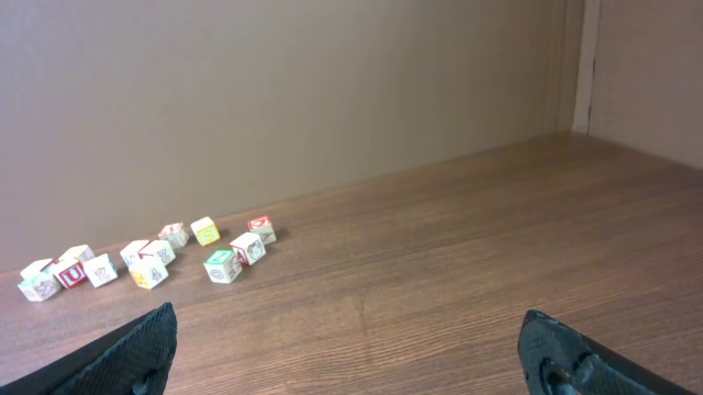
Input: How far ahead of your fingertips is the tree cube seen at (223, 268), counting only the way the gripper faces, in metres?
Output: 0.282 metres.
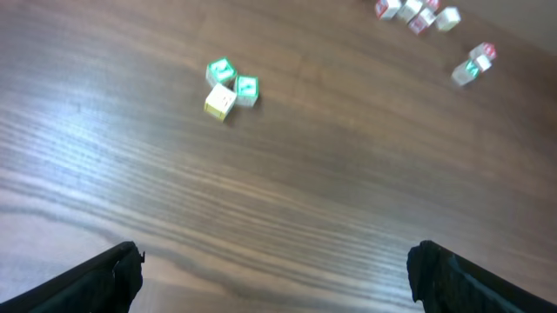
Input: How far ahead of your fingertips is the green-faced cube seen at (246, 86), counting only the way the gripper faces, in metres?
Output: 0.312 metres.
